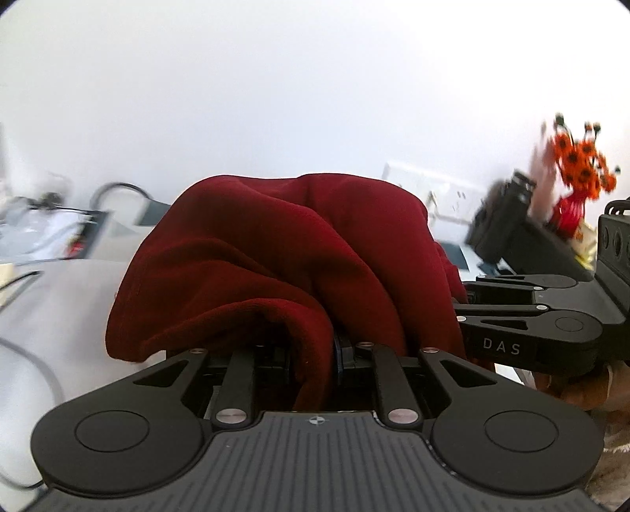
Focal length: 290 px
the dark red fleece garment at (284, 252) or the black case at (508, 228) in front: The dark red fleece garment
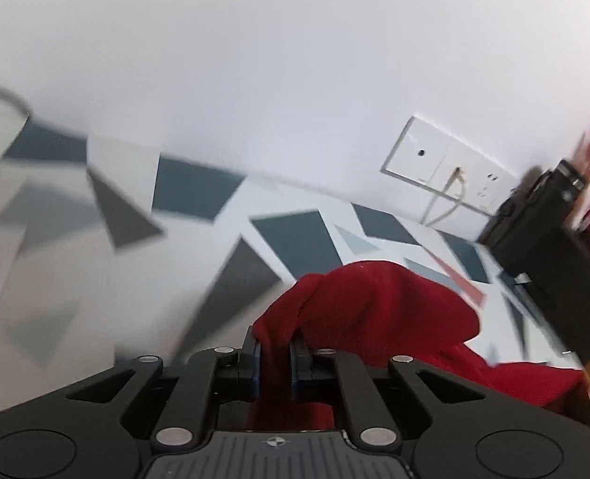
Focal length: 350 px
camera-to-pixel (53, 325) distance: 17.7 cm
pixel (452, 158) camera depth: 47.1 cm
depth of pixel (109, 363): 18.0 cm
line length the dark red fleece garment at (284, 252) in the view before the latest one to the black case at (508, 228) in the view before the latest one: 70.4 cm
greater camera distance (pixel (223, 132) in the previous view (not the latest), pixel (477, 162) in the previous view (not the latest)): Pixel (477, 162) in the previous view (not the latest)
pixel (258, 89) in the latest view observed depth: 36.1 cm
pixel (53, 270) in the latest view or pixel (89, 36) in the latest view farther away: Pixel (89, 36) in the latest view
